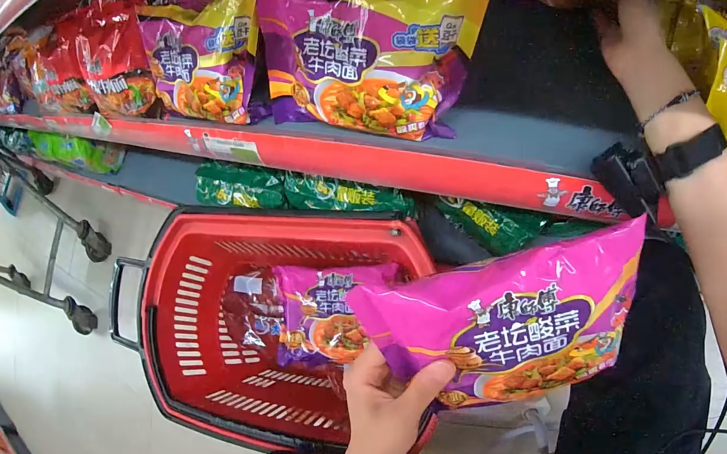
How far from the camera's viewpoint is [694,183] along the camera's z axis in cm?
18.4

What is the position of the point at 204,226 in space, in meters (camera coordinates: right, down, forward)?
(-0.256, 0.004, 0.554)

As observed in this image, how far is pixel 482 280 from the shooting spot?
0.200 meters

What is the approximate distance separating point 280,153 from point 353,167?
3.22 inches

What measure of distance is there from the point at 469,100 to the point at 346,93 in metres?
0.137

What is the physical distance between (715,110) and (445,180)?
267mm

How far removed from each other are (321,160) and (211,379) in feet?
1.516

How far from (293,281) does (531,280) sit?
1.261 feet

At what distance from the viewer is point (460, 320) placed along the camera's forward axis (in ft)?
0.667

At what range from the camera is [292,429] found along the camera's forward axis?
1.475ft

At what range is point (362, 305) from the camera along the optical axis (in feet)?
0.737

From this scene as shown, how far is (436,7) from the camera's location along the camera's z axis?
8.86 inches

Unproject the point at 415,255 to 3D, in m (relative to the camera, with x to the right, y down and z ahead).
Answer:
(0.063, 0.034, 0.446)

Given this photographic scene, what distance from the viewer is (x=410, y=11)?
23.1 centimetres

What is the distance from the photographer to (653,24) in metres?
0.187

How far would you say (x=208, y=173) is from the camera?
589 mm

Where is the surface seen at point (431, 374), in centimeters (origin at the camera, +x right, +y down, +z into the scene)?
(4.0, 9.8, 22.7)
